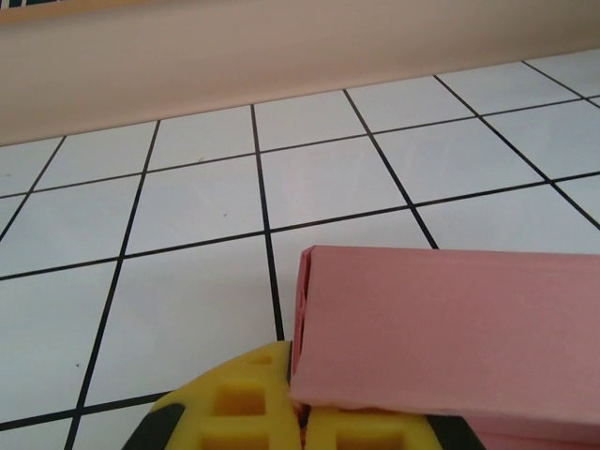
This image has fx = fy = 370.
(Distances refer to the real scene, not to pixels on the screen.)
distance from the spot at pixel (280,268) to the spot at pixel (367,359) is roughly 15.8 centimetres
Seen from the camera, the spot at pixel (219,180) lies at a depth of 29.9 centimetres.
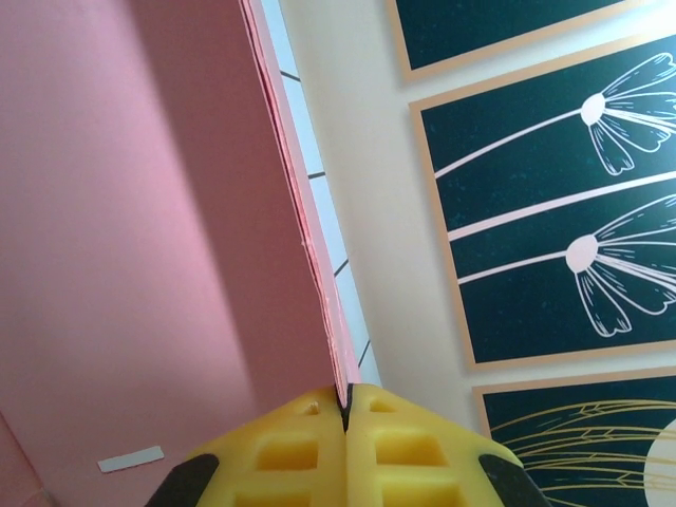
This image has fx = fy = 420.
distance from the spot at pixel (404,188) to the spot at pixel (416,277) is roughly 10.7 centimetres
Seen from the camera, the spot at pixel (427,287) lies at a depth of 50.2 centimetres.
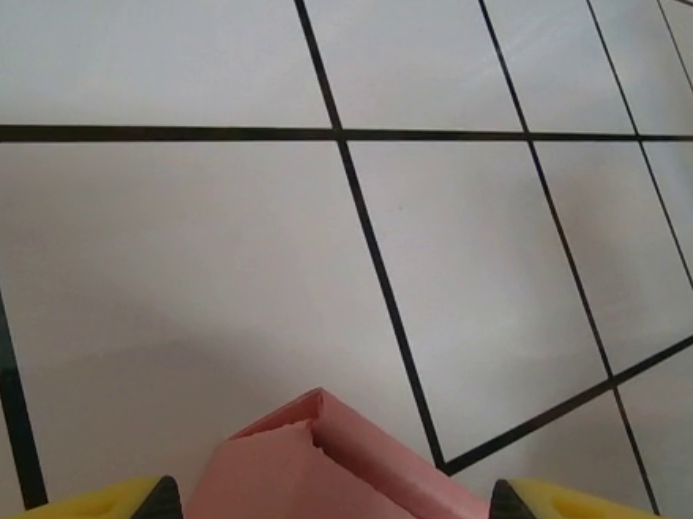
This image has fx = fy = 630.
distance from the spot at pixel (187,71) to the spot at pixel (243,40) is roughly 2.3 centimetres
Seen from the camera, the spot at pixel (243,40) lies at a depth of 17.2 centimetres.
